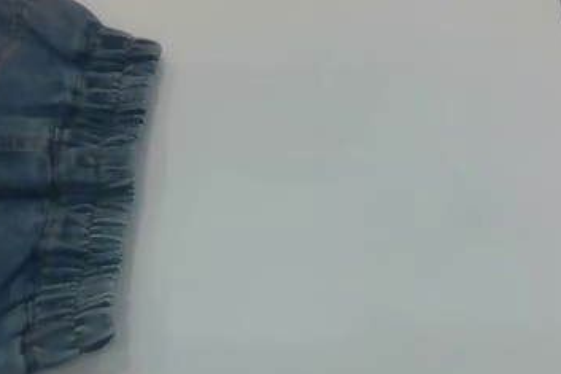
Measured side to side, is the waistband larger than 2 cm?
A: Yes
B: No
A
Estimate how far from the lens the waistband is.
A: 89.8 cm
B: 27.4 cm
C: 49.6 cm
C
